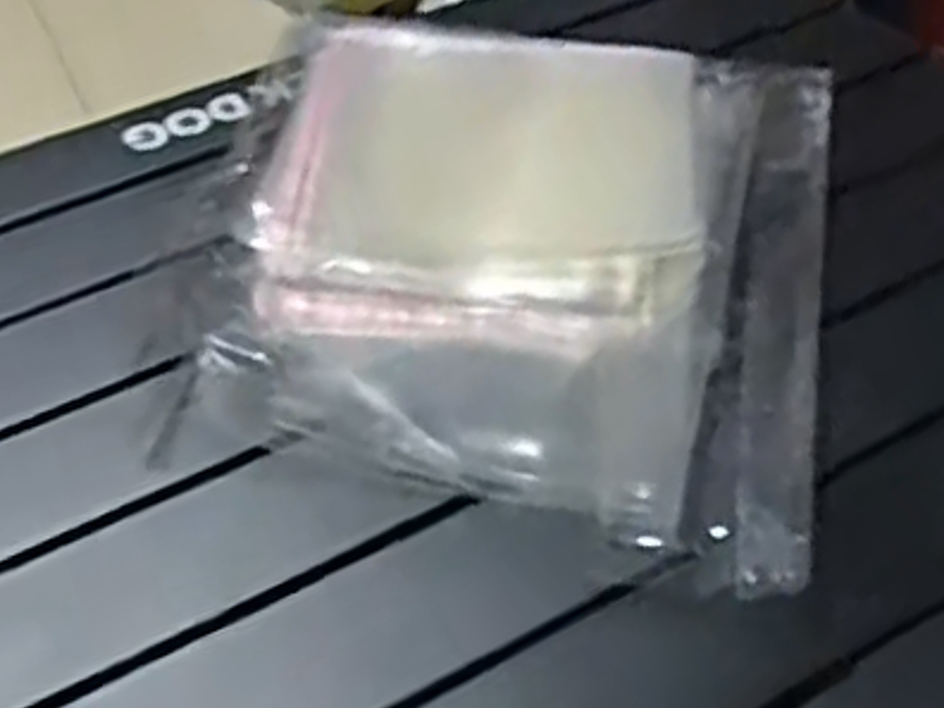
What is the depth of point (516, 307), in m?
0.550
